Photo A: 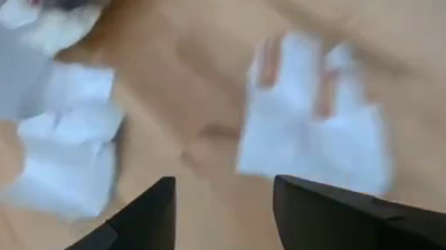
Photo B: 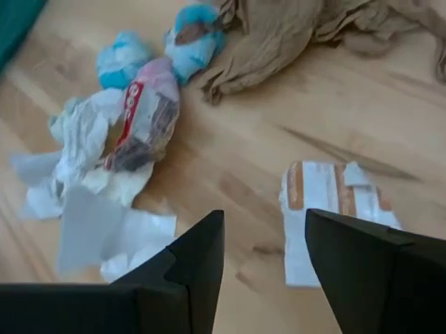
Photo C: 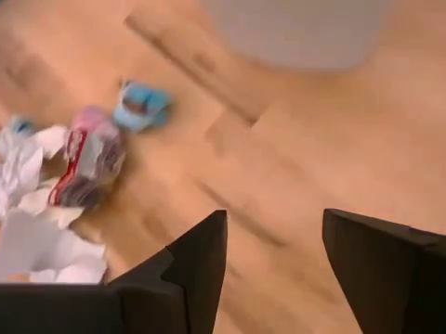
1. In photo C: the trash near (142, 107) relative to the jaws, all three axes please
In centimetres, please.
In the tool frame, the trash near (142, 107) is offset from the fingertips by 10.6 centimeters left, 1.2 centimeters up and 18.2 centimeters forward.
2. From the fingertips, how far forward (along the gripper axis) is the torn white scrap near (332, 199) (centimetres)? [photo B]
The approach-axis offset between the TCP and the torn white scrap near (332, 199) is 7.1 centimeters.
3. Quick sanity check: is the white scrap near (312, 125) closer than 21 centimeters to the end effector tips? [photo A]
yes
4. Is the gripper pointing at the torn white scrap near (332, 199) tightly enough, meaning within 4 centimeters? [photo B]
no
